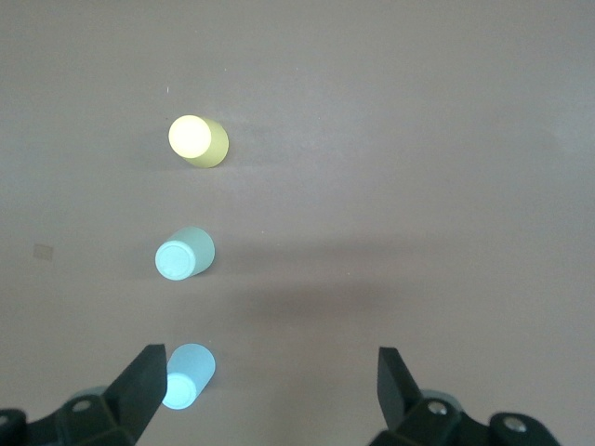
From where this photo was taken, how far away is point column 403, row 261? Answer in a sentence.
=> Point column 403, row 261 is at a depth of 58.3 cm.
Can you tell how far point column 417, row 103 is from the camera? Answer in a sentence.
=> The camera sees point column 417, row 103 at a depth of 55.5 cm.
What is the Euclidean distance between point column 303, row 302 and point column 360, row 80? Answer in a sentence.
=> As the crow flies, point column 303, row 302 to point column 360, row 80 is 36.1 cm.
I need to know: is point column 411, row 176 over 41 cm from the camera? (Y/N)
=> Y
